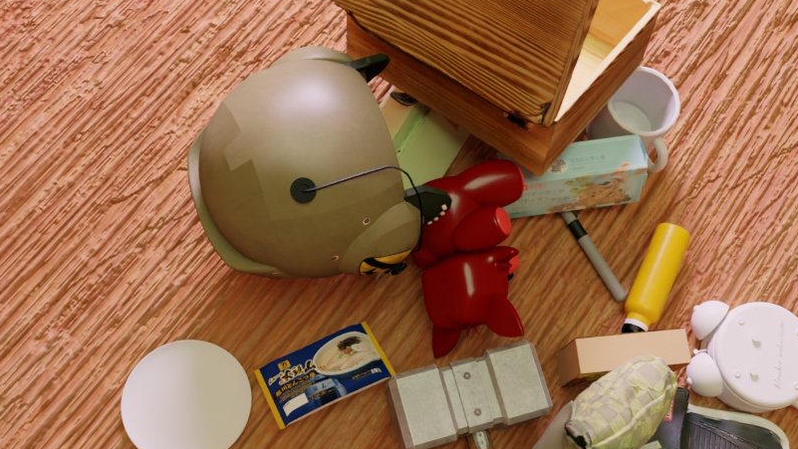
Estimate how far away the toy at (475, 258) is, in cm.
100.9
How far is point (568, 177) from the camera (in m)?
1.05
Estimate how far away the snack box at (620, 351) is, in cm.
103.2
